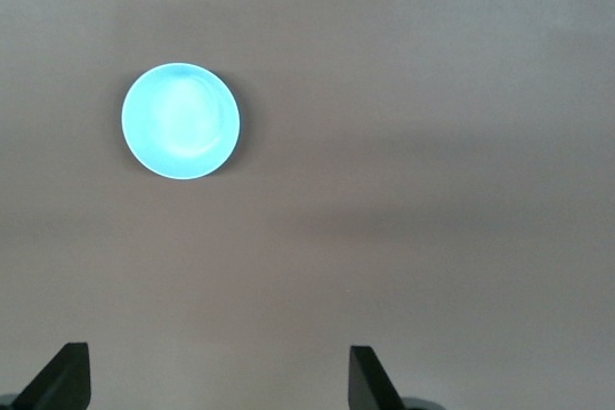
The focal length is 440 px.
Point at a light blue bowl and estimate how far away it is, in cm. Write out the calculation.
Pixel: (179, 119)
Endpoints: (122, 121), (239, 121)
Size in the image = 239 - 122 = 117 px
Real size ≈ 12.1 cm
Distance from the camera = focal length × real size / size in the image = 440 × 12.1 / 117 = 45.5 cm
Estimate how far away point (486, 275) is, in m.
0.574
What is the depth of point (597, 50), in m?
0.490
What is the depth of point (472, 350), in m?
0.609
